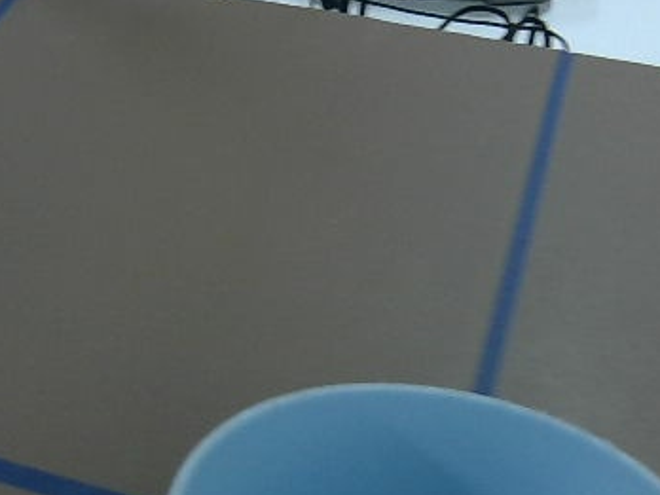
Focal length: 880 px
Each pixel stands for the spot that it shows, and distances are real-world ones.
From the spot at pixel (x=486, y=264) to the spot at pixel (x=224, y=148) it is 0.177m.
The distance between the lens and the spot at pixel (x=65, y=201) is 0.502m.
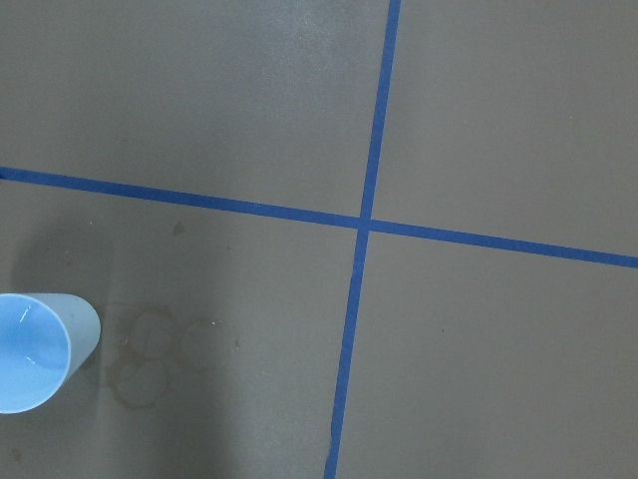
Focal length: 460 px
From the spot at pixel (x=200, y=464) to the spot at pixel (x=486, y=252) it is 0.306m.
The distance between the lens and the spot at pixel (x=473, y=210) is 0.409m.
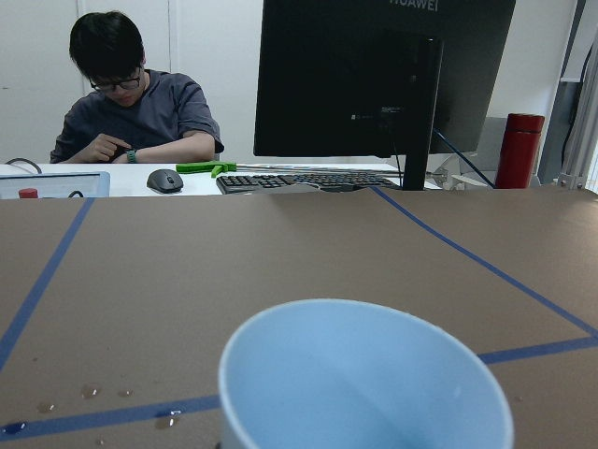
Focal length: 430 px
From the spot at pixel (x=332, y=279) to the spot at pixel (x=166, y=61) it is 1.906m.
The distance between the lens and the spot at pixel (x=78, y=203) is 0.548m.
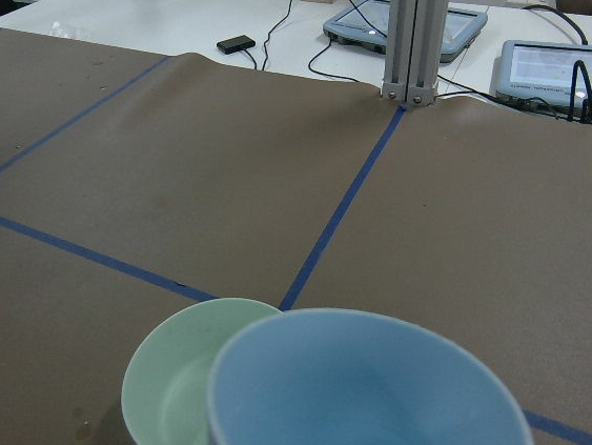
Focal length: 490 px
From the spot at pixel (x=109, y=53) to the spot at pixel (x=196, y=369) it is 0.668m.
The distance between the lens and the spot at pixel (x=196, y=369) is 0.353m.
